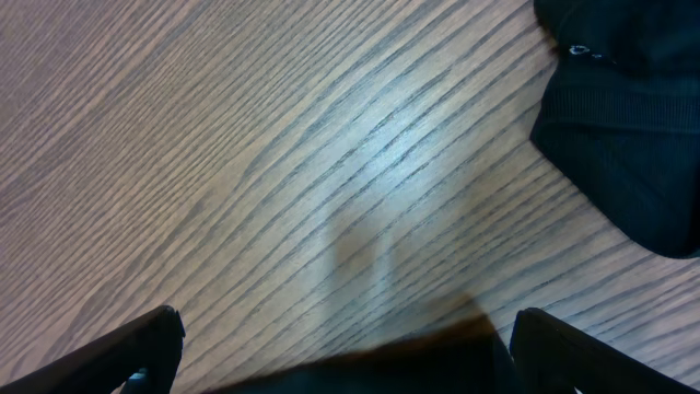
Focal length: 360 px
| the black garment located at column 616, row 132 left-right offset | right 110 millimeters |
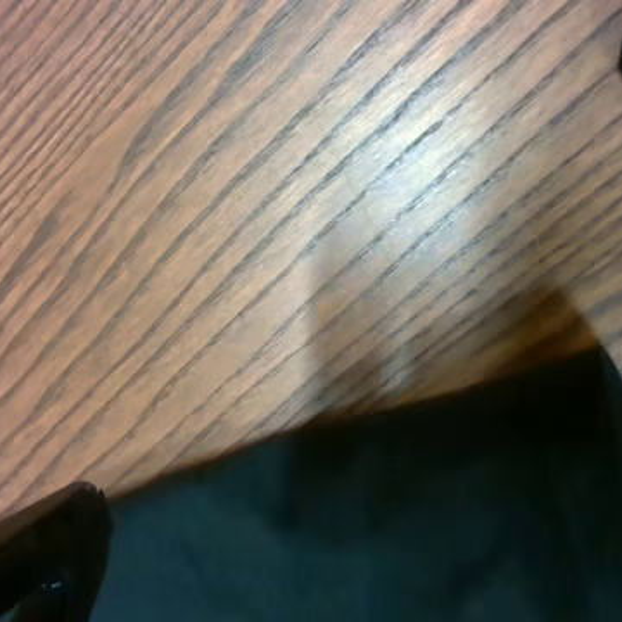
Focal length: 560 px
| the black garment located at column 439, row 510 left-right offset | right 22 millimeters |
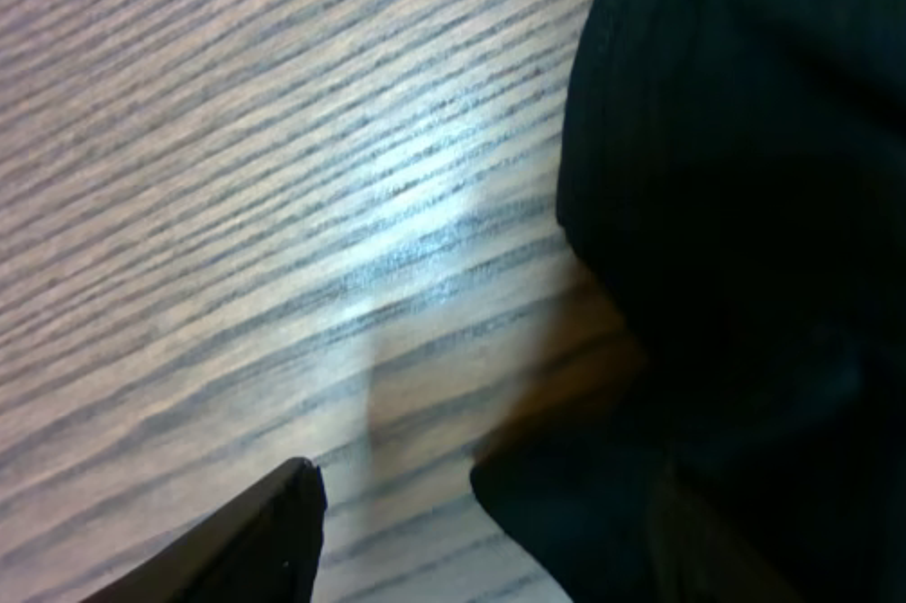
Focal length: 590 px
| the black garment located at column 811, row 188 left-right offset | right 57 millimeters |
